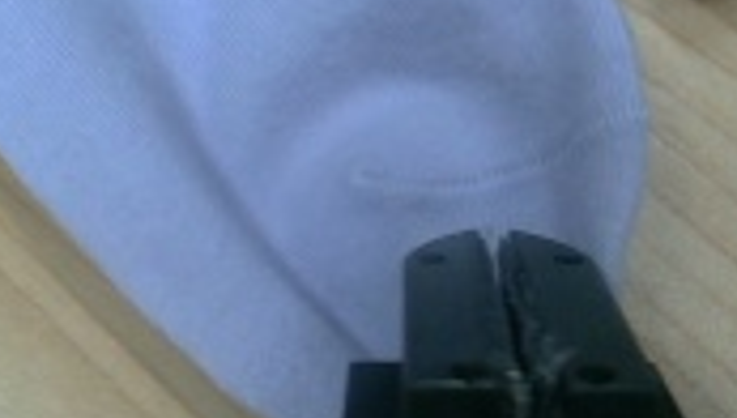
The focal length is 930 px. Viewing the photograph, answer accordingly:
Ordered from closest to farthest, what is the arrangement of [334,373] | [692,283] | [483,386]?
[483,386] → [334,373] → [692,283]

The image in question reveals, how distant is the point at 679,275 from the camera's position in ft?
0.38

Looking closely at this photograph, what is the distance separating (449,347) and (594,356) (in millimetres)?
12

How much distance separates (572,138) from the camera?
0.334 ft

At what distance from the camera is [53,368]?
115 mm

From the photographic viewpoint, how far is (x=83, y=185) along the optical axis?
0.402 ft

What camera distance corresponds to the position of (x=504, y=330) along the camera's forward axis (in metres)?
0.08

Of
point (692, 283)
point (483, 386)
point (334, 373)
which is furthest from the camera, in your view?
point (692, 283)

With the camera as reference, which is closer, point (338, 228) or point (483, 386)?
point (483, 386)

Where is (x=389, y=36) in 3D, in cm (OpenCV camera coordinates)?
(0.3, -2.0, 10.8)

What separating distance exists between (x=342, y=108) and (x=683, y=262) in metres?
0.05

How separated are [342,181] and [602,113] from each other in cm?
3.0

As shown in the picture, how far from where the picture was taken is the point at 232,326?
0.10 m

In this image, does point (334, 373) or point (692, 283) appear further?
point (692, 283)

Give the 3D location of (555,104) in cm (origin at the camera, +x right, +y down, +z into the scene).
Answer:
(2.1, -1.1, 10.3)

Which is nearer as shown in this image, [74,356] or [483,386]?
[483,386]

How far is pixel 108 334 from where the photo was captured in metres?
0.12

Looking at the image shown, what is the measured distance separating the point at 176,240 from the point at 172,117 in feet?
0.05

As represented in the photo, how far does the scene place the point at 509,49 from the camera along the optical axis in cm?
10.5

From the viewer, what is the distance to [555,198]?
0.10 m

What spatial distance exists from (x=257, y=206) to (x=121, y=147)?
1.02 inches

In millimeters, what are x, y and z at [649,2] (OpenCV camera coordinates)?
(40, -29, 132)

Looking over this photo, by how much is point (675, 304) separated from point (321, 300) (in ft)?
0.15
